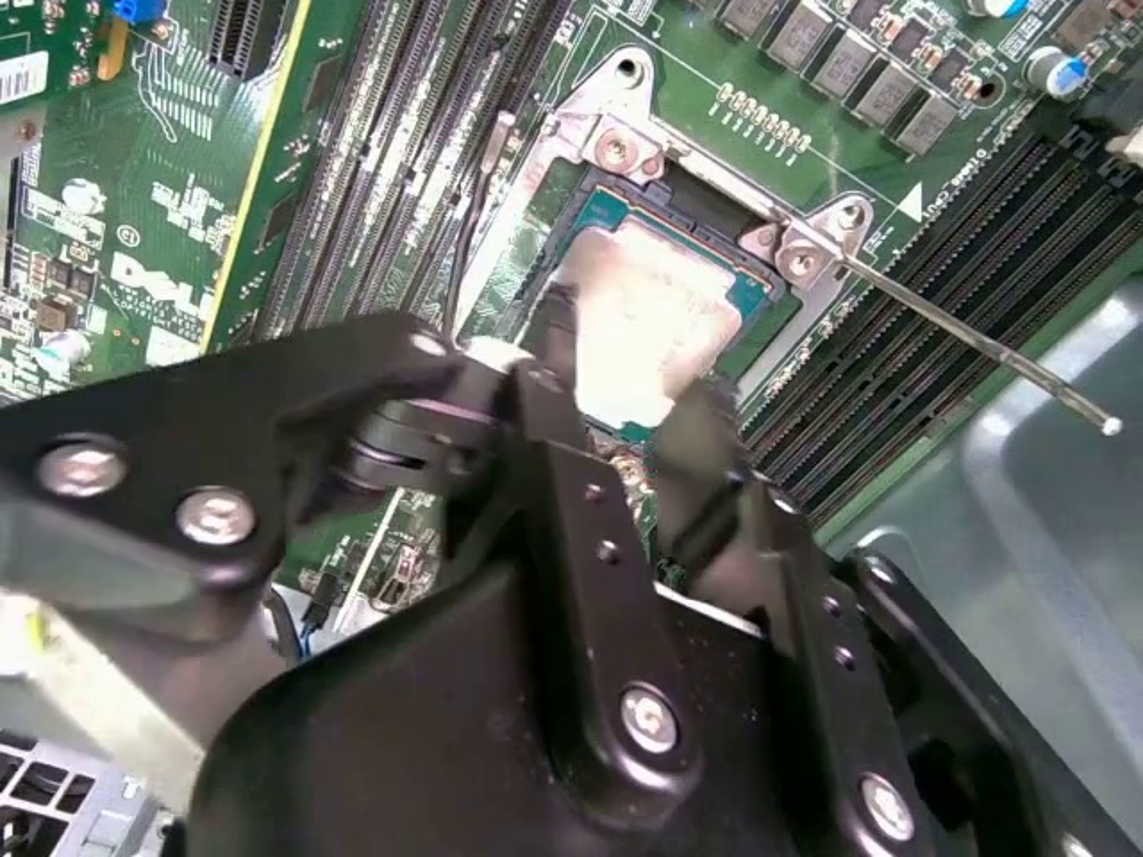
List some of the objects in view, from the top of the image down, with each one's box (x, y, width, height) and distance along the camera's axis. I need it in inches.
- green motherboard: [0, 0, 1141, 630], 6.1 in
- green circuit board: [0, 0, 1084, 620], 6.3 in
- blue and white capacitor: [1025, 46, 64, 54], 5.0 in
- metal retention lever: [843, 254, 280, 182], 3.5 in
- blue and white capacitor: [32, 330, 59, 50], 7.0 in

